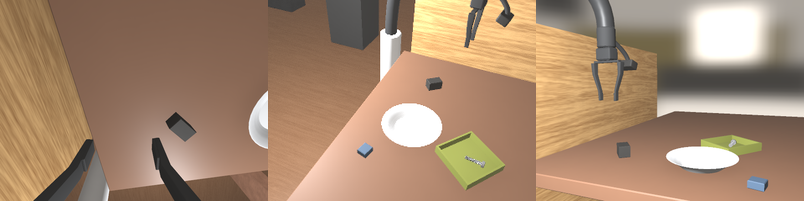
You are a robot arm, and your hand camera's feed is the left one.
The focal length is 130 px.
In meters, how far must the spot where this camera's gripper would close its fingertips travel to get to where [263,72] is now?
0.282

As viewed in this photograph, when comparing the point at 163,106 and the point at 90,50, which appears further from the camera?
the point at 163,106

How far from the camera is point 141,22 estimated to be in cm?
19.6

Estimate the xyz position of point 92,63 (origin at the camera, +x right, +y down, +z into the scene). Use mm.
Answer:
(-70, -63, 215)

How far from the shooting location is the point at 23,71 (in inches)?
10.62

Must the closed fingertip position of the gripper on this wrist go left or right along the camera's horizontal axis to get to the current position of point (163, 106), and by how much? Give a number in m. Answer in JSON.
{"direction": "right", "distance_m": 0.066}

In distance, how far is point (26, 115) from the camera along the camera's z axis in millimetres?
261

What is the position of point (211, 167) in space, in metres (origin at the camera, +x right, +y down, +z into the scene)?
(0.184, 0.161, 0.303)

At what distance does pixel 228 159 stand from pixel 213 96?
0.172 metres

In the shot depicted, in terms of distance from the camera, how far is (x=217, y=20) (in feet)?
0.647

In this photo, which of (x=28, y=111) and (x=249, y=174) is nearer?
(x=28, y=111)

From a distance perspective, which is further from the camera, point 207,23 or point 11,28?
point 11,28

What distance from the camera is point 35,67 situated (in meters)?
0.306

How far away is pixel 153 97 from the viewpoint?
0.783ft

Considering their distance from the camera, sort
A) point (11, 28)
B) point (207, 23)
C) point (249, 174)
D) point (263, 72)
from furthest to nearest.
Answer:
point (249, 174) → point (11, 28) → point (263, 72) → point (207, 23)

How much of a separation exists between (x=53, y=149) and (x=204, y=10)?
42.8 cm

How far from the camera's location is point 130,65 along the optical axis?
21.8 centimetres

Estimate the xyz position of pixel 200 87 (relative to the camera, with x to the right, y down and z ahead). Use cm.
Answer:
(12.3, -2.4, 23.4)

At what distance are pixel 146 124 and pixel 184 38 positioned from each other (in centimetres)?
16.8

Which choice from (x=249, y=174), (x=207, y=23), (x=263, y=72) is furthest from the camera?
(x=249, y=174)

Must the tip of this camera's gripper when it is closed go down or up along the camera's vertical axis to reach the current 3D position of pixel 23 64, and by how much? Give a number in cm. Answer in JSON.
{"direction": "up", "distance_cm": 11.6}

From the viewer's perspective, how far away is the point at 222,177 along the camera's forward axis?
5.087 feet

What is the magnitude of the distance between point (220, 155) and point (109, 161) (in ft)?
0.833

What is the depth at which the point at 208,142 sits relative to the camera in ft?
0.911

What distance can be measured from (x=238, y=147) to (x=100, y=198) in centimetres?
38.9

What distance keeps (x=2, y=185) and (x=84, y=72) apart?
220 mm

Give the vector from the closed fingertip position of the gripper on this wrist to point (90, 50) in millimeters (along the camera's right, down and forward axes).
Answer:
(-61, -122, 95)
